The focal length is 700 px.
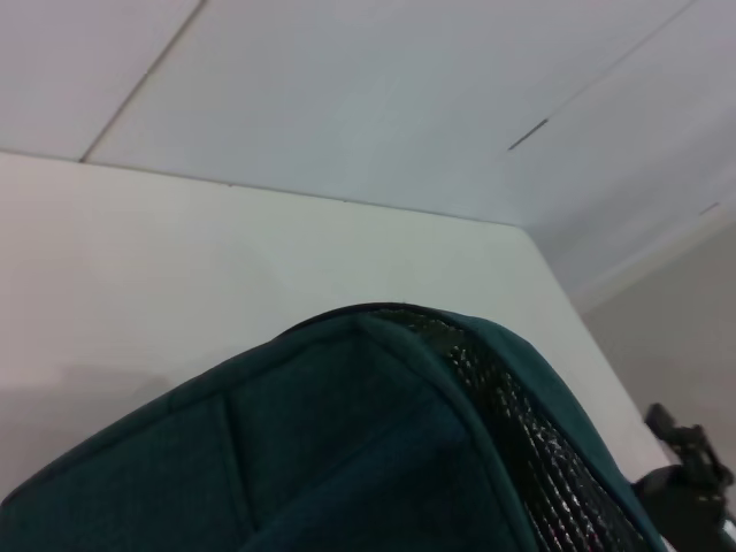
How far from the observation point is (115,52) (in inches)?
13.77

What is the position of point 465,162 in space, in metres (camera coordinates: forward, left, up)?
(0.639, -0.095, 0.107)

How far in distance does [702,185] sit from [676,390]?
0.685m

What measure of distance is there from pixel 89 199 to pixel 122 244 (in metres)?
0.032

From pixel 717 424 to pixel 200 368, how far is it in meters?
1.488

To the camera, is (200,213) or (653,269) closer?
(200,213)

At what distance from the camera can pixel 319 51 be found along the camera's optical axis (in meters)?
0.413

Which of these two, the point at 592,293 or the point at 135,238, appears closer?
the point at 135,238

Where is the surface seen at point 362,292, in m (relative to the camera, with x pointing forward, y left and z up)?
(0.557, -0.002, -0.010)

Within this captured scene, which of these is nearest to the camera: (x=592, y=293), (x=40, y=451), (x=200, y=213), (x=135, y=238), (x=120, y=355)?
(x=40, y=451)

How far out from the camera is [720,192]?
46.11 inches

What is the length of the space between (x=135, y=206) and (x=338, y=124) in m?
0.152

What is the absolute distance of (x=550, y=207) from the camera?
86.3cm

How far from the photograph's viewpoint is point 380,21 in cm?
41.1

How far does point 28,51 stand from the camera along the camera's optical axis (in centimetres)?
32.8

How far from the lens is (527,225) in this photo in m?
0.892

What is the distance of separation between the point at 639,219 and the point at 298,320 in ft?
2.608

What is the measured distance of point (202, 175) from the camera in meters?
0.478

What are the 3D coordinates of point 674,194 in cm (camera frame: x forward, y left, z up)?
(105.9, -47.0, 12.7)

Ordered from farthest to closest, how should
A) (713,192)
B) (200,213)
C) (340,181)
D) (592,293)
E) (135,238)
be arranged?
(592,293) → (713,192) → (340,181) → (200,213) → (135,238)

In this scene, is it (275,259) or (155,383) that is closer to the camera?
(155,383)

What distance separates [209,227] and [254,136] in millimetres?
67

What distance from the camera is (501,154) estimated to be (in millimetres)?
658
